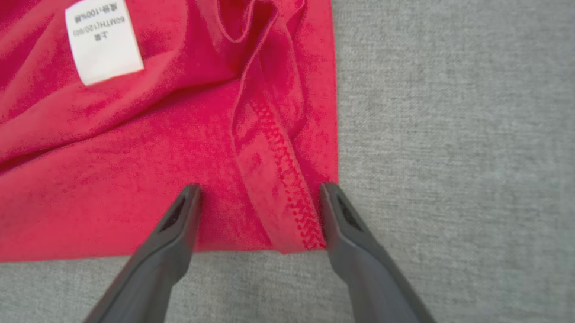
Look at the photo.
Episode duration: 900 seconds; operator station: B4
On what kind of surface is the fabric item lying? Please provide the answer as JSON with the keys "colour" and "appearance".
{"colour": "grey", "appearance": "flat, woven-looking surface"}
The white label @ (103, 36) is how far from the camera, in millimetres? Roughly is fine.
104 millimetres
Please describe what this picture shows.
The picture shows a red piece of fabric, partly folded and with visible stitching, bearing a white printed label.
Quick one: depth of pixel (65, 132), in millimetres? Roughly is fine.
113 millimetres
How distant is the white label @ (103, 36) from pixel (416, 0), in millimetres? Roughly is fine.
126 millimetres
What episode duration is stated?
900 seconds
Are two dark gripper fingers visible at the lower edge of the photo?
Yes, two dark gripper fingers are visible there.
